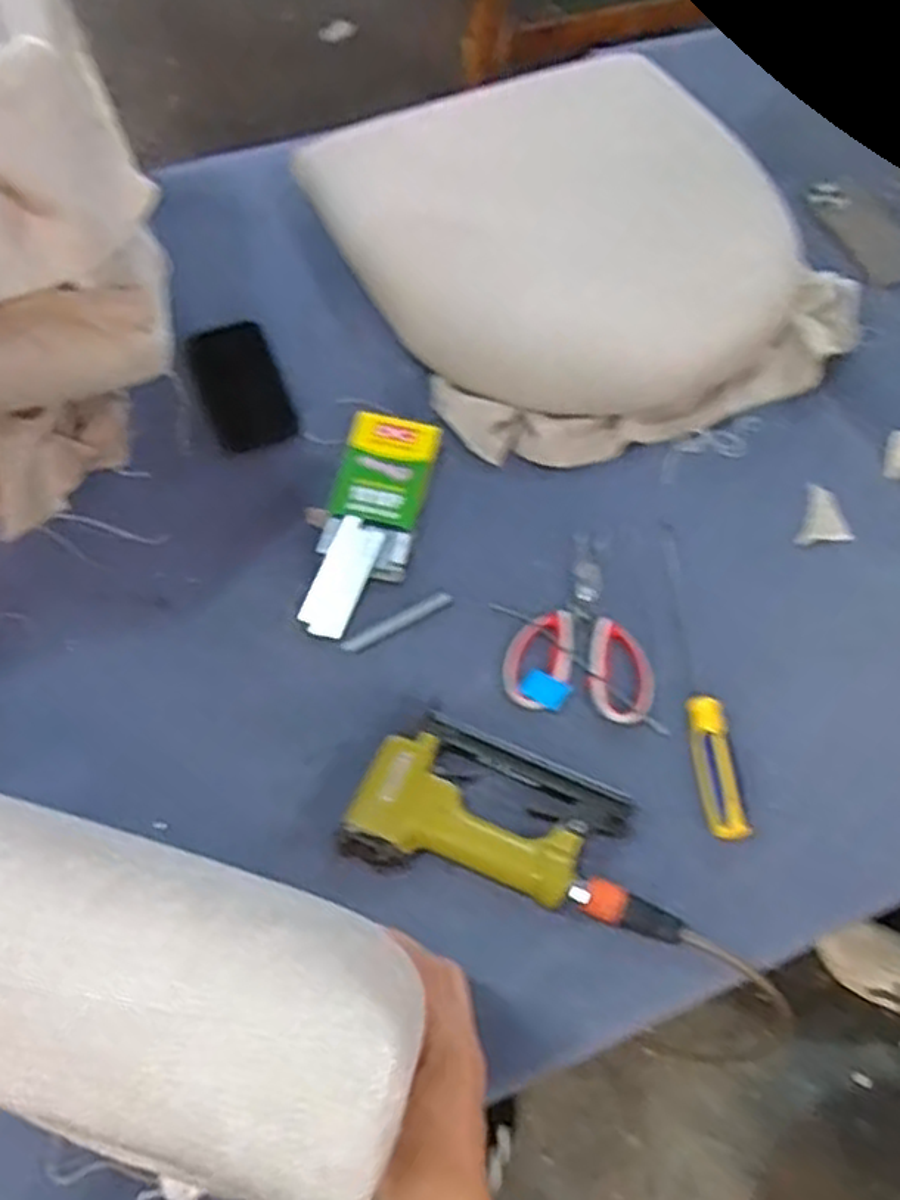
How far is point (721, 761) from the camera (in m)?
0.732
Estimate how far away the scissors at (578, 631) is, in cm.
78.6
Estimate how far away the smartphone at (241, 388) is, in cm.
90.4
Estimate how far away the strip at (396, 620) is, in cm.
78.7
